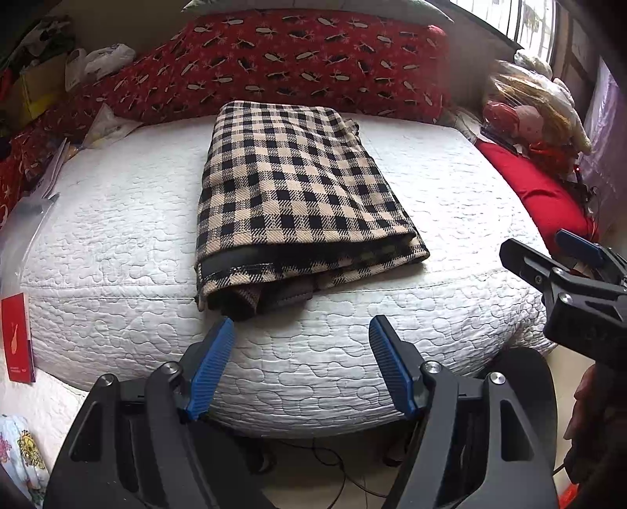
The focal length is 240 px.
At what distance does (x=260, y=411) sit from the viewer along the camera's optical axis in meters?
0.18

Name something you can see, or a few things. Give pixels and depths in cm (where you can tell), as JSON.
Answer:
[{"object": "folded checked garment", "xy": [301, 204]}, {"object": "quilted mattress", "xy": [450, 195], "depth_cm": 36.4}]

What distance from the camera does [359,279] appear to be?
0.838ft

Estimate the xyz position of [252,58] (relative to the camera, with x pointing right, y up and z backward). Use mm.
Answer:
(-129, 483, -422)

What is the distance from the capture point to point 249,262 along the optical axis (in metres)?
0.19

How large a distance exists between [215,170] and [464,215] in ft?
1.26

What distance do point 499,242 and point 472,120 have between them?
67.7 cm

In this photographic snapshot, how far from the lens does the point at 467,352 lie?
0.22 metres

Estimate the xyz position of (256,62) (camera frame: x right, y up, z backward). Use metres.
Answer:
(-0.120, 0.477, -0.433)

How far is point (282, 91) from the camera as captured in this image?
0.51 meters

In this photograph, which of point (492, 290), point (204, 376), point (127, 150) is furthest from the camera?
point (127, 150)

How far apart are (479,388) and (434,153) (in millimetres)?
501

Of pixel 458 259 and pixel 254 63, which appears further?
pixel 254 63

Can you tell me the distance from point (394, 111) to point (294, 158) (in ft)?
1.64

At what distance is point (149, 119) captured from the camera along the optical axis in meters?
0.48

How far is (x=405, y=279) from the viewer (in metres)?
0.26

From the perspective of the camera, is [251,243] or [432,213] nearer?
[251,243]

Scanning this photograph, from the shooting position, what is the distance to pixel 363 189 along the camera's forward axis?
29.0 centimetres
